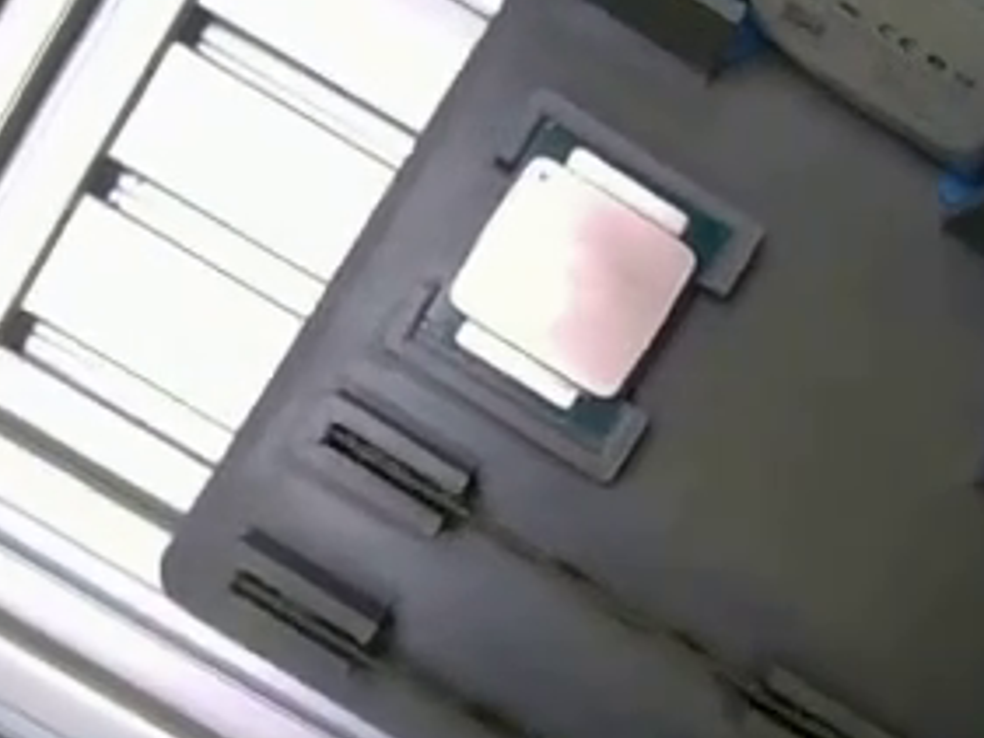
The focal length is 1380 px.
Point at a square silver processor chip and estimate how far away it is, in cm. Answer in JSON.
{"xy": [576, 278], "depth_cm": 29.0}
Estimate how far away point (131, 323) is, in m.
0.31
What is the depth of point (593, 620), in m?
0.30
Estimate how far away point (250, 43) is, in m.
0.31
